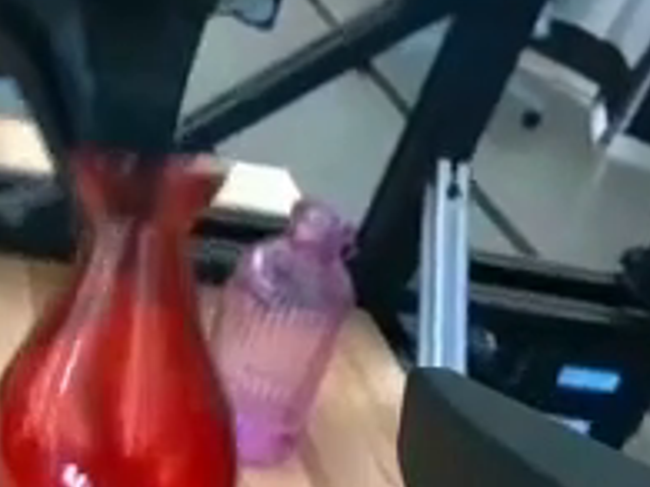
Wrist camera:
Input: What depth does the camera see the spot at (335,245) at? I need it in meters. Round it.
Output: It's 0.52 m away.
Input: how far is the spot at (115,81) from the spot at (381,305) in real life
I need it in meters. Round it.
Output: Just about 0.46 m.
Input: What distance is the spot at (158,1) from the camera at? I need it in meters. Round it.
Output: 0.28 m, roughly.
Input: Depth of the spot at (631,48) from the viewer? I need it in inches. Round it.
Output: Its depth is about 173 in.
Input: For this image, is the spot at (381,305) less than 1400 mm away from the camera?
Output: Yes.
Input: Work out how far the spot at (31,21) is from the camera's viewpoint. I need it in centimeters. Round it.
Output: Approximately 28 cm.
